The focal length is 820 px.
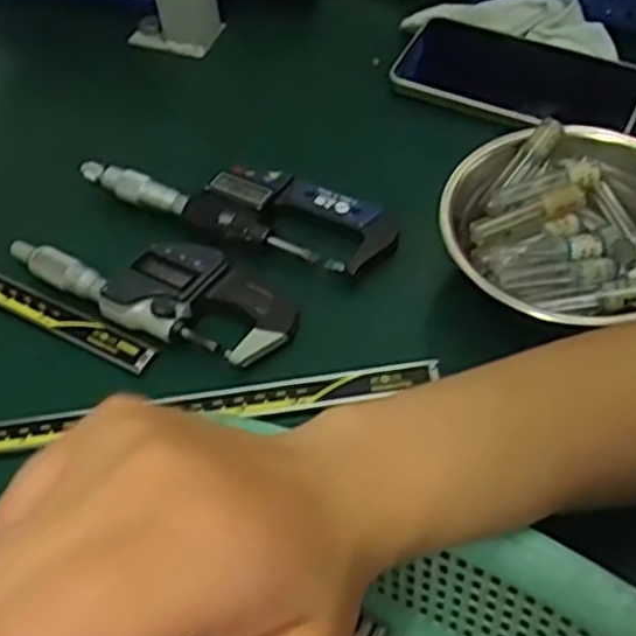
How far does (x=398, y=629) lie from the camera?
31.0 cm

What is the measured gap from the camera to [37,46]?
0.617 metres

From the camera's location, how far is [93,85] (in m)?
0.622

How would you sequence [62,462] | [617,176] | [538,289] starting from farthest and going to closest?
[617,176], [538,289], [62,462]

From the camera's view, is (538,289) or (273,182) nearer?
(538,289)

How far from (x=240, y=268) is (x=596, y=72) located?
0.283 m

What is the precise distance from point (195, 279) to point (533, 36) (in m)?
0.294

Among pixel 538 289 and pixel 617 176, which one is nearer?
pixel 538 289

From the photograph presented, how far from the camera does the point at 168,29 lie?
1.864 ft

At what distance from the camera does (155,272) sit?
423 millimetres

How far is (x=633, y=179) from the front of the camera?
1.388 ft

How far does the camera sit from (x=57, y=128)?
0.632m

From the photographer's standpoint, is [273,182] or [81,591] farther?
[273,182]

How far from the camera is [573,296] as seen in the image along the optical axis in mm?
380

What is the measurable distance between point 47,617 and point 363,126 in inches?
18.60

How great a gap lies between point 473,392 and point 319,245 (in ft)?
0.641

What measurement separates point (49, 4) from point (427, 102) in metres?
0.299

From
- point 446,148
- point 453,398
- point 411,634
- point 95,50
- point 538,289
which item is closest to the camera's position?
point 453,398

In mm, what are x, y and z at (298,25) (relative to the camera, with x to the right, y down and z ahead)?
(-14, -208, 574)

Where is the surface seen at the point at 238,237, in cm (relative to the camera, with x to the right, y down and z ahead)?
(-4.3, -4.4, 44.2)

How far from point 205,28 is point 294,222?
0.663 feet

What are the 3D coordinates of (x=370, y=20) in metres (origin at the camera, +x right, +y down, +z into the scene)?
(0.038, -0.215, 0.582)

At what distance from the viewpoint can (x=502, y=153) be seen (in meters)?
0.424
